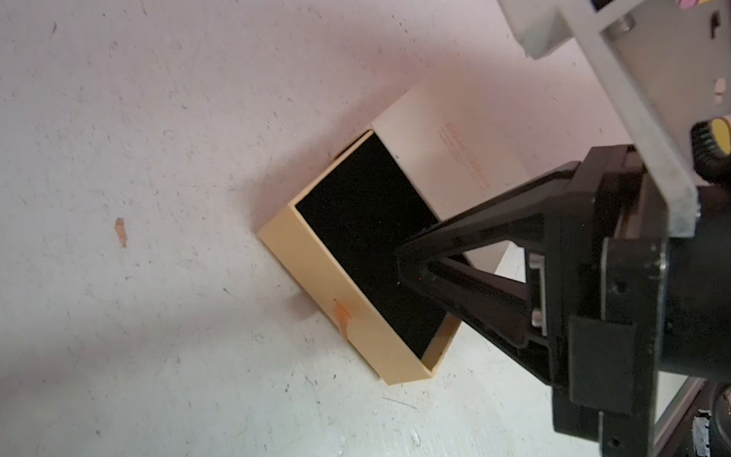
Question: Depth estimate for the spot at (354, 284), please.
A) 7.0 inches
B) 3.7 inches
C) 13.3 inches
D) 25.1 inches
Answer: A

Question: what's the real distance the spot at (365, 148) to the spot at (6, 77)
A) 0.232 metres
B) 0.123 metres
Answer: B

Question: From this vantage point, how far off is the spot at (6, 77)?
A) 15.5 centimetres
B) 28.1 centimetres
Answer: A

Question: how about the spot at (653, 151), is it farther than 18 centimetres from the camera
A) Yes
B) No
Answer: B

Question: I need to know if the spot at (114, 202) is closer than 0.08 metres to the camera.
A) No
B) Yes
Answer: A

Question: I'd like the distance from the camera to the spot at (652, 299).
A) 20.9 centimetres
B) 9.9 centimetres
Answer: B

